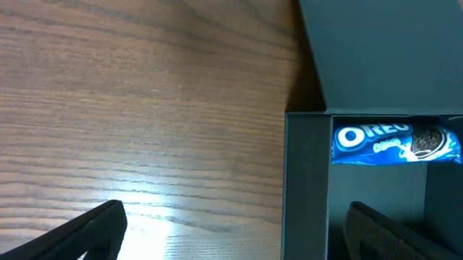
**Question:** Looking at the photo, should the gripper move up or down to increase its distance from the lid at x=386, y=42?
**Answer:** down

**Question:** Does the hand show up to the right of the blue wrapper at x=381, y=144 in the frame? Yes or no?
**Answer:** no

**Question:** Does the blue wrapper at x=381, y=144 need to move down or up in the image so that it reaches the lid at x=386, y=42?
**Answer:** up

**Question:** To line the gripper up with the lid at x=386, y=42 along the image's horizontal axis, should it move left or right?
**Answer:** right

